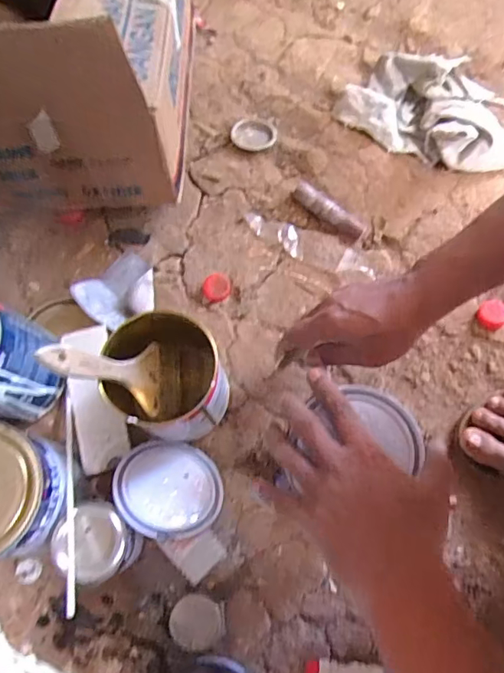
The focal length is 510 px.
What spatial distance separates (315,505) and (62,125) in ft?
1.364

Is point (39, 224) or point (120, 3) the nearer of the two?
point (120, 3)

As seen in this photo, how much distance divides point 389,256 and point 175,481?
0.351m

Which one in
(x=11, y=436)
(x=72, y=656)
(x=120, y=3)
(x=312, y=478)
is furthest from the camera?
(x=120, y=3)

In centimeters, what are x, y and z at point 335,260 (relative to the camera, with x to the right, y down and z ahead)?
(9.9, -9.0, 60.6)

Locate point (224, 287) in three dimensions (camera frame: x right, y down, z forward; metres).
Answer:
(-0.031, -0.056, 0.587)

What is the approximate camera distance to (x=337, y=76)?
71.6cm

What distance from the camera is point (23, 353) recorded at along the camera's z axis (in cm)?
47.5

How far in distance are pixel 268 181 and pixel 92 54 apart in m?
0.281

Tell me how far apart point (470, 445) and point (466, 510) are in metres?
0.067

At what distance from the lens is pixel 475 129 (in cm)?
60.5

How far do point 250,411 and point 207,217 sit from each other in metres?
0.249

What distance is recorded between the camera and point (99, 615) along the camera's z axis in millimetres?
484

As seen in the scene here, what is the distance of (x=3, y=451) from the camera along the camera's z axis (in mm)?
409

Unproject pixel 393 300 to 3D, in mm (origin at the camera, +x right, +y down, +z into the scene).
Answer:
(117, -30, 422)

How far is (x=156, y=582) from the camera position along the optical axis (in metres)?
0.495

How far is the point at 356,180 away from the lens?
0.644 m

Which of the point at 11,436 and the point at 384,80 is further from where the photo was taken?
the point at 384,80

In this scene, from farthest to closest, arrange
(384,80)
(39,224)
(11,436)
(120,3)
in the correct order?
(384,80), (39,224), (120,3), (11,436)

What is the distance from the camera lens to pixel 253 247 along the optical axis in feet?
2.016

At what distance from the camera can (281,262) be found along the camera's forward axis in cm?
60.7

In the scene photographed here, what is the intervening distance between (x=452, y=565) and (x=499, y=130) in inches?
21.07
